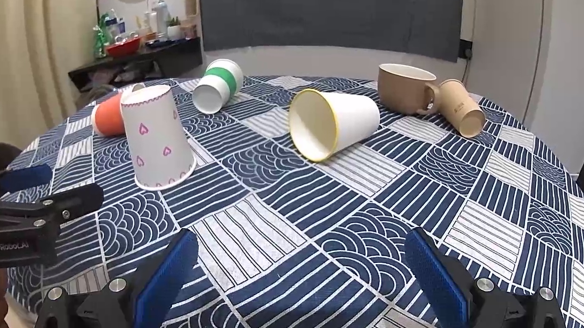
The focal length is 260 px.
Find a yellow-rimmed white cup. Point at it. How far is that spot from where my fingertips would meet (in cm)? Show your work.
Where the fingertips would meet: pixel (299, 228), depth: about 12.9 cm
Yellow-rimmed white cup: pixel (336, 120), depth: about 23.4 cm
Ahead = object depth - fingertip depth = 23.4 - 12.9 = 10.5 cm
Right of the fingertips: about 3.6 cm
Down from the fingertips: about -7.1 cm
Straight-line distance = sqrt(ahead^2 + right^2 + down^2) = sqrt(10.5^2 + 3.6^2 + (-7.1)^2) = 13.2 cm
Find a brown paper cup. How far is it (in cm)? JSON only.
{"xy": [457, 105], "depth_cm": 32.4}
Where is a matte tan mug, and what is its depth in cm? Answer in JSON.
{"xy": [406, 88], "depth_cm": 35.6}
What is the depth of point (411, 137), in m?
0.323
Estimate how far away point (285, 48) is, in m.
1.027
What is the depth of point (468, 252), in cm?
16.1
